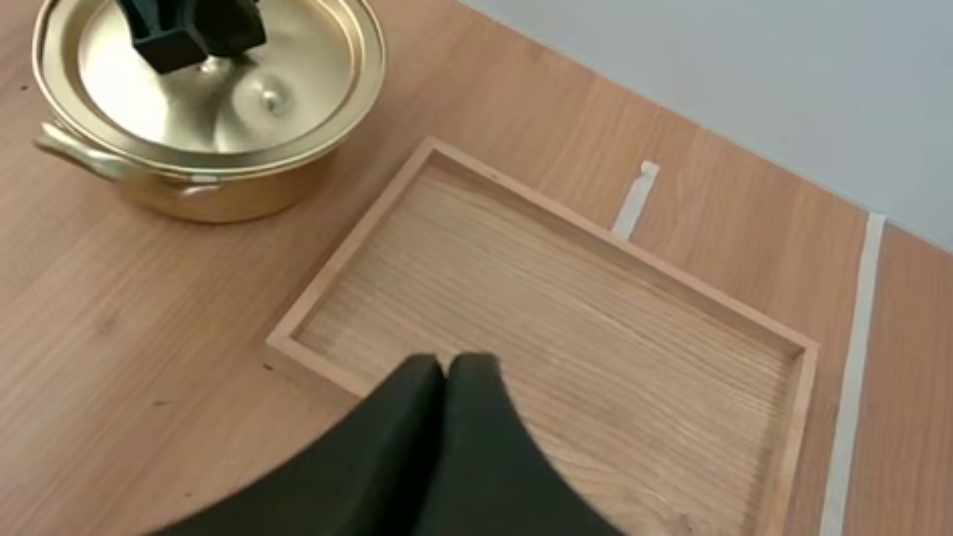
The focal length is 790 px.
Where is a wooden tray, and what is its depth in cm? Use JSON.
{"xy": [662, 391], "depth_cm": 42.4}
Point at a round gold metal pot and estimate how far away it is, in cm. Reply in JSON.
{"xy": [225, 138], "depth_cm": 37.1}
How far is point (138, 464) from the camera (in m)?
0.342
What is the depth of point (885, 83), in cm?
49.1
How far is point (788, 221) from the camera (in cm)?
53.8
